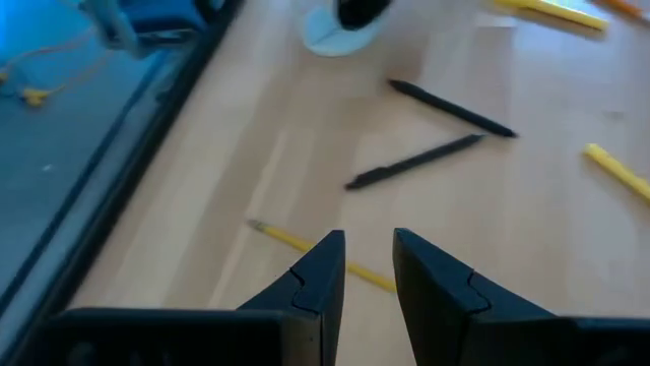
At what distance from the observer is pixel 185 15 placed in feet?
1.677

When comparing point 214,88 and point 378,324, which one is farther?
point 214,88

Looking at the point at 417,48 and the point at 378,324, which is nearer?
the point at 378,324

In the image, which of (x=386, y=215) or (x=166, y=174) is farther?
(x=166, y=174)

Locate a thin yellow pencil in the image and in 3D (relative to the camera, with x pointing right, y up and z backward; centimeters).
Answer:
[289, 239], at (-3.6, -5.0, -31.2)

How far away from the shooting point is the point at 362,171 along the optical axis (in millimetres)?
334

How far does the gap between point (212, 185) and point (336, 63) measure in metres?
0.214

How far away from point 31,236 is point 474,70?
547mm

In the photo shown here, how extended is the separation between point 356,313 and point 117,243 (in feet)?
0.871

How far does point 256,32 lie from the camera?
48.2 cm

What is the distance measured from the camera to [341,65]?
0.412 meters

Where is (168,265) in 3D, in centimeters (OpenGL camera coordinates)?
(-15.9, -7.9, -32.5)

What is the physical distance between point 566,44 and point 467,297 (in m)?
0.417

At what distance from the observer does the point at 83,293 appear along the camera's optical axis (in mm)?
329

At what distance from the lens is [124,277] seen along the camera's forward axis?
328 millimetres

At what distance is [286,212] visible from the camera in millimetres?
328

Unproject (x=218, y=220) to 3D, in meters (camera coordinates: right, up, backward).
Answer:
(-0.113, -0.035, -0.340)

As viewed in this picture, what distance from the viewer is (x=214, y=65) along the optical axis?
462mm
